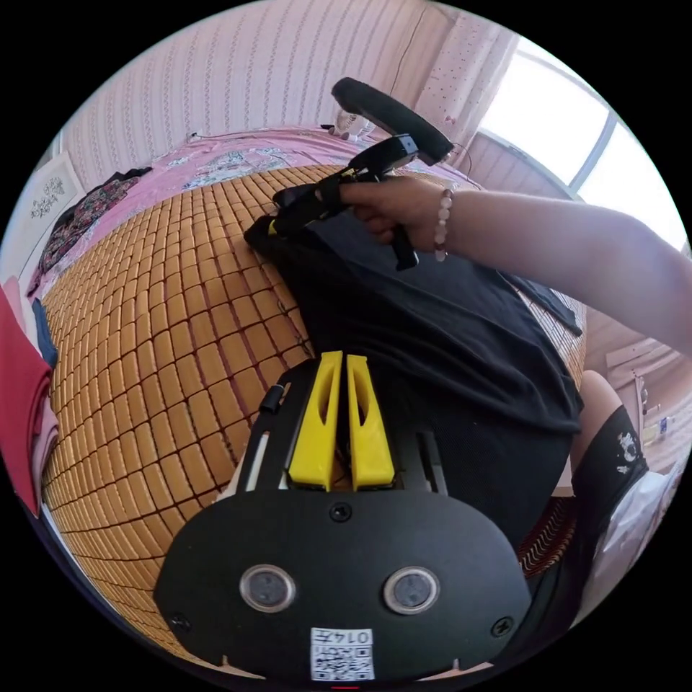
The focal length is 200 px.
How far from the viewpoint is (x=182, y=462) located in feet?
0.447

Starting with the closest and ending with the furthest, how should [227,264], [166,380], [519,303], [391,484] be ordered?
[391,484] → [166,380] → [227,264] → [519,303]

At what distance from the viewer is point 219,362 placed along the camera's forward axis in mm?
188

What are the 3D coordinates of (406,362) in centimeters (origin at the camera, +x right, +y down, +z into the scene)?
(6.4, 1.1, 21.6)

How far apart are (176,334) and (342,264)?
23.1 cm

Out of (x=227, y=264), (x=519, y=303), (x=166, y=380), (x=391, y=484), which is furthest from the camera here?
(x=519, y=303)

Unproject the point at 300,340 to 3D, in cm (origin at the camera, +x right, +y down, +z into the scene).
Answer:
(-5.3, -1.3, 22.0)

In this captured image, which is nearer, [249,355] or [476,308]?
[249,355]

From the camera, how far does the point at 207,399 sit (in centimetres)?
16.9

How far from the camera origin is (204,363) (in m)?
0.183

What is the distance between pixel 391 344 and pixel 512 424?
0.681 feet

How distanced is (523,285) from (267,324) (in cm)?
56.6

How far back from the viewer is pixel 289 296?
0.243 m

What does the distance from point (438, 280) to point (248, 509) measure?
35.0cm

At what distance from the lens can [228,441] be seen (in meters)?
0.157

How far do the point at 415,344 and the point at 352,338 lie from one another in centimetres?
7.3

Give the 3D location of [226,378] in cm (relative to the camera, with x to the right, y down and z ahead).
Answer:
(-12.3, 2.6, 18.3)

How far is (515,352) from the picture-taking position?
27.3 cm

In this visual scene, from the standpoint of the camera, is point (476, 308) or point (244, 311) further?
point (476, 308)

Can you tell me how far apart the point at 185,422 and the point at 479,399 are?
1.075 feet

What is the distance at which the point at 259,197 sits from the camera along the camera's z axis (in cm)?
34.1

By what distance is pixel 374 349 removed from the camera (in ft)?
0.718
